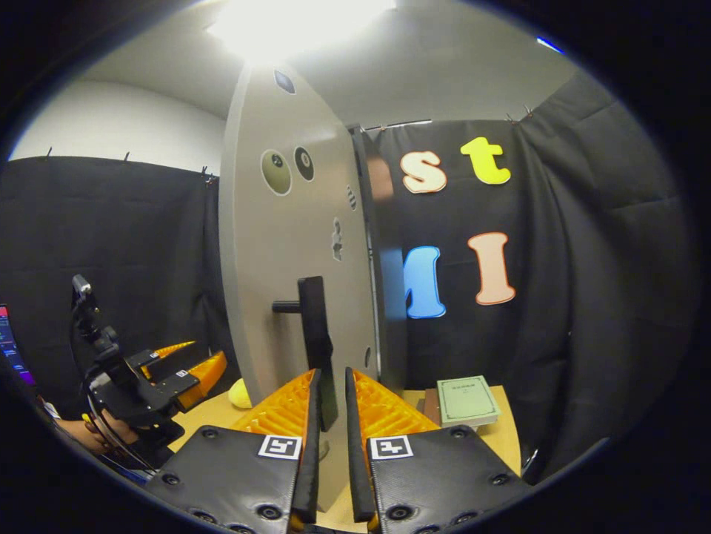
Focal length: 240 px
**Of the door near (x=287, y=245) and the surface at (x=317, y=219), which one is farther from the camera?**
The surface at (x=317, y=219)

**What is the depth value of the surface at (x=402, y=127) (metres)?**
~0.95 metres

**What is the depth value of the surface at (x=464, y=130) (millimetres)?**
~851 millimetres

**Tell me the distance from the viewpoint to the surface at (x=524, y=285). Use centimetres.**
~76 centimetres

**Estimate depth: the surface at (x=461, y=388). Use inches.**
~24 inches

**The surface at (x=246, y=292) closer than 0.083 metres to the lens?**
No

